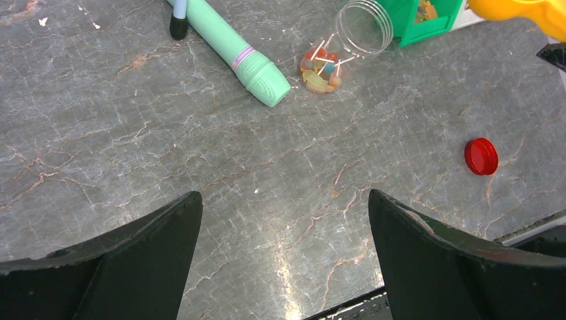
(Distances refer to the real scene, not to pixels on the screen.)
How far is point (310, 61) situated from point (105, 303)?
1.169 feet

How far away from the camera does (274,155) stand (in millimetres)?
363

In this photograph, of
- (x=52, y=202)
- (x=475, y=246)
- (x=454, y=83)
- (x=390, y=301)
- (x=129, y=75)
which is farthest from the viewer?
(x=454, y=83)

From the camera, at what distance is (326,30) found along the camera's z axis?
0.426 m

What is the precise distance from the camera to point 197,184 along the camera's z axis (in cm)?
32.5

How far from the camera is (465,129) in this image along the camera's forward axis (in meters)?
0.493

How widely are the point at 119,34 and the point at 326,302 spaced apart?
0.398 meters

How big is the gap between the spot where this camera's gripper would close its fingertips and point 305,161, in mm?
229

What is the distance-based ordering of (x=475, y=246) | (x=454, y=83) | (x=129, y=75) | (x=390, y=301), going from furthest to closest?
(x=454, y=83) → (x=129, y=75) → (x=390, y=301) → (x=475, y=246)

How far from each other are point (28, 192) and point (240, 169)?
20.4 cm

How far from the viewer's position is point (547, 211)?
20.91 inches

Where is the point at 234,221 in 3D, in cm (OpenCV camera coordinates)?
(-6.1, 7.0, 33.2)

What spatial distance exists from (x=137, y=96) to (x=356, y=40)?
9.70 inches

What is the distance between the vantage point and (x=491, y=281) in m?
0.059

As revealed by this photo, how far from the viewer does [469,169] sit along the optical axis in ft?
1.570

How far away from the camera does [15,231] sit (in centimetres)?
26.2

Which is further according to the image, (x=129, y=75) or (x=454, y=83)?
(x=454, y=83)

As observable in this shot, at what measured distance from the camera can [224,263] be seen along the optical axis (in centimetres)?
32.0

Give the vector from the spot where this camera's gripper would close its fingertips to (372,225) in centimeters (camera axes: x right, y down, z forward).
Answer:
(4.4, 1.3, -0.8)

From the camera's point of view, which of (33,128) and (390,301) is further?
(33,128)

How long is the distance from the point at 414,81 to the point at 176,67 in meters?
0.364

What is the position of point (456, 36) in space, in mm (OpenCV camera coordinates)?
(312, -231, 528)

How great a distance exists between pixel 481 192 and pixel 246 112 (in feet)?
1.348

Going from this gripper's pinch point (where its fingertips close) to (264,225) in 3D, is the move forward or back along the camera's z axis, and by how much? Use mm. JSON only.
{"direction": "forward", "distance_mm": 194}

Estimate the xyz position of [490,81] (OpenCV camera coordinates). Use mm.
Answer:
(385, -150, 541)

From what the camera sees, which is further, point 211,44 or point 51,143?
point 211,44

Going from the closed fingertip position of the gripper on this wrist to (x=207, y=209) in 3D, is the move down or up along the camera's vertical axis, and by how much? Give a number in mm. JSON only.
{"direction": "down", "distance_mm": 36}
